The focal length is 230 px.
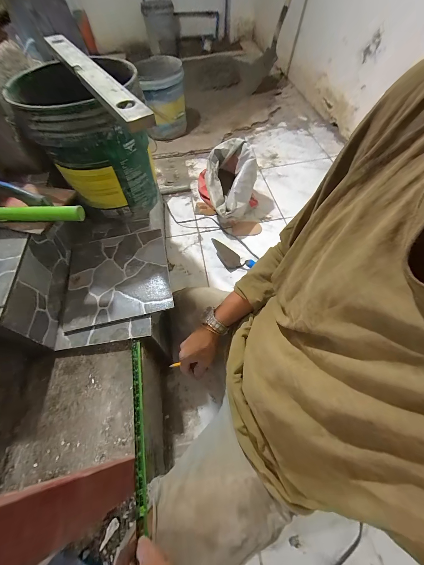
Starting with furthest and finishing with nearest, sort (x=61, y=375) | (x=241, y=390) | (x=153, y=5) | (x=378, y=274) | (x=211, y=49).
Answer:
(x=211, y=49) → (x=153, y=5) → (x=61, y=375) → (x=241, y=390) → (x=378, y=274)

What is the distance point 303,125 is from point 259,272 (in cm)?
137.5

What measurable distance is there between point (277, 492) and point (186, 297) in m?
0.438

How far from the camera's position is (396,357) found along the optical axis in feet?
0.536

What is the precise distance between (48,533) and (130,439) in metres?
0.279

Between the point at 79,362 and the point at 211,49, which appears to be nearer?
the point at 79,362

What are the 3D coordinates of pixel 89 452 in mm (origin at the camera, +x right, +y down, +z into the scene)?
(-239, 330, 447)

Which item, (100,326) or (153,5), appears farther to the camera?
(153,5)

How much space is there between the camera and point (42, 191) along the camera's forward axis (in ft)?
1.769

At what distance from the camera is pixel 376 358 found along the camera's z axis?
0.178 meters

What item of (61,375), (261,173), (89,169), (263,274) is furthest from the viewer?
(261,173)

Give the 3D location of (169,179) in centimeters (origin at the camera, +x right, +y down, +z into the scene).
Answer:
(-22.2, -53.8, 119.9)

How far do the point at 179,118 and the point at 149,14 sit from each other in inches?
36.61

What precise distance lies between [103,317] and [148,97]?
3.707 ft

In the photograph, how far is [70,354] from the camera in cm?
54.5

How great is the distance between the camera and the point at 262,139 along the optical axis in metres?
1.318

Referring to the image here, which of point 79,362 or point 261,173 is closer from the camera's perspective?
point 79,362

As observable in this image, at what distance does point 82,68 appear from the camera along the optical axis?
0.497 metres

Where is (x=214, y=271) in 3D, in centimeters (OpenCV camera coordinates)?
(0.9, -4.5, 92.8)

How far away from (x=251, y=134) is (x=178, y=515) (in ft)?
5.168

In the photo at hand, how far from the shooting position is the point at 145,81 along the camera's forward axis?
103.3cm

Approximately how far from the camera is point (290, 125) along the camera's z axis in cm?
137.7

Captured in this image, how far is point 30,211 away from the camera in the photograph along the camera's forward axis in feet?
1.599
